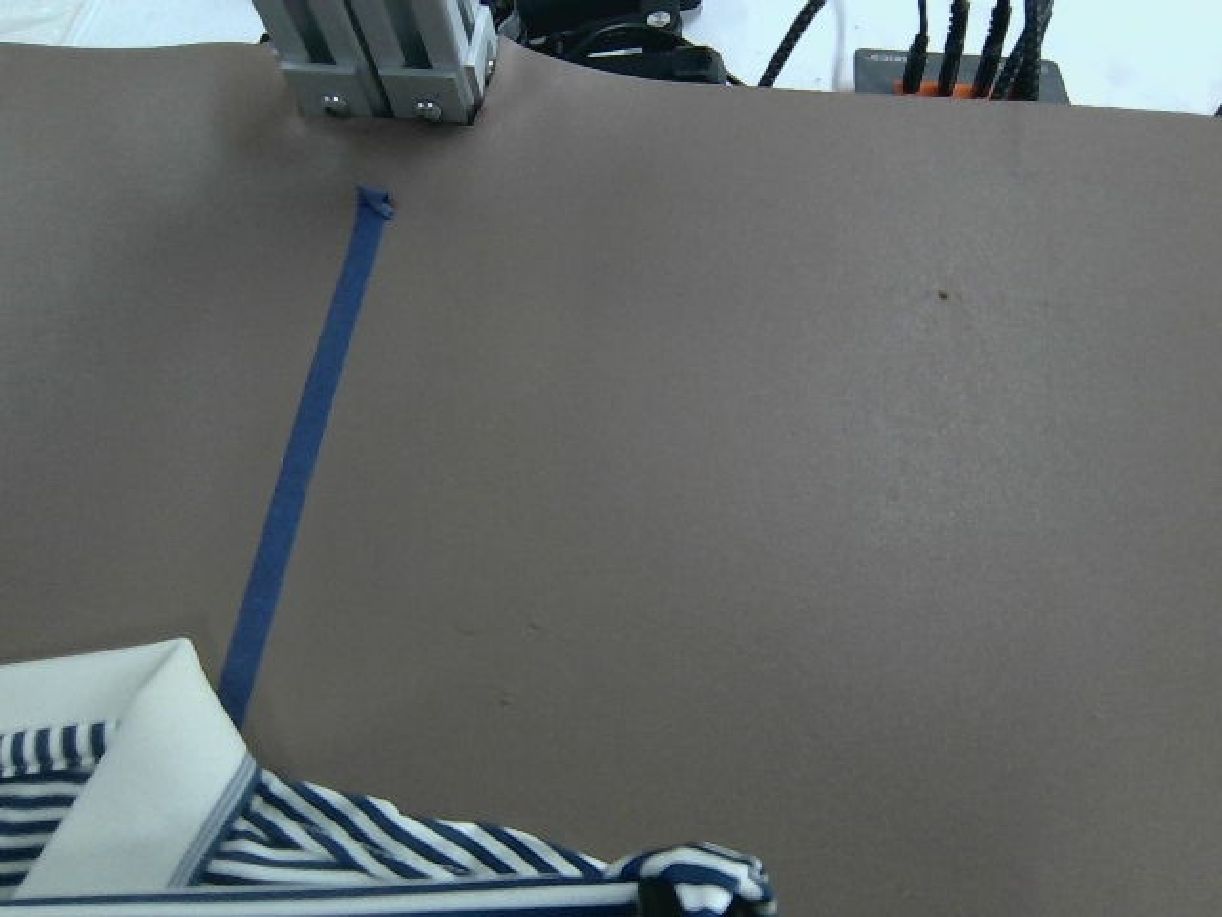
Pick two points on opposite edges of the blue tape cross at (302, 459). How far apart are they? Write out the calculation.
Actual size ≈ 17.1 cm
Edge pixels: (229, 716), (379, 190)
Size in pixels = sqrt((379 - 229)^2 + (716 - 190)^2) = 547 px
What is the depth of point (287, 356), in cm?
27.7
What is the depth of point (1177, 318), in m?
0.27
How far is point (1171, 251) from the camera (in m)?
0.27
